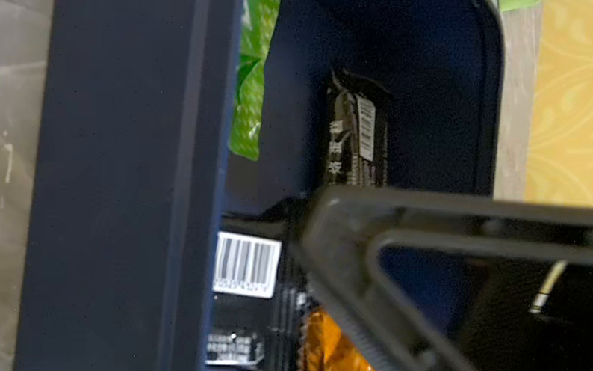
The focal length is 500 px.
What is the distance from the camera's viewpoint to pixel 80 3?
113 mm

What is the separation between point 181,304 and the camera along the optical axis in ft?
0.283

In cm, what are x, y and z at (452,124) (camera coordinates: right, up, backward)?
(6.4, 2.5, -25.9)

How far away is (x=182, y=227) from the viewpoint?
0.289 feet

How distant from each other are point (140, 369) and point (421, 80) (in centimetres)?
21.2

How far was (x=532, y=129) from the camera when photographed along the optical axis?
26.95 inches

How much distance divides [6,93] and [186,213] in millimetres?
61

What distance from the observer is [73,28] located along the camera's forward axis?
0.372ft

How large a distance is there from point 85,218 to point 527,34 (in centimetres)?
57.2

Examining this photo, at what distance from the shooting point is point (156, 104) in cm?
9.4

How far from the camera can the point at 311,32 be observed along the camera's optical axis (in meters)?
0.228

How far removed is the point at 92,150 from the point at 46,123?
0.023m

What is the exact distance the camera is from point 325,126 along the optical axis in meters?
0.234

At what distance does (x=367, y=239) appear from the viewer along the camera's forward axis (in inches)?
4.34

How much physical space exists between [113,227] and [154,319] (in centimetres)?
2.1

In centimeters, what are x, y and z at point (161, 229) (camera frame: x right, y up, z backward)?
(-2.5, -0.7, -8.9)

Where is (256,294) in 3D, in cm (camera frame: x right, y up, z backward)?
(-1.3, -3.1, -15.2)
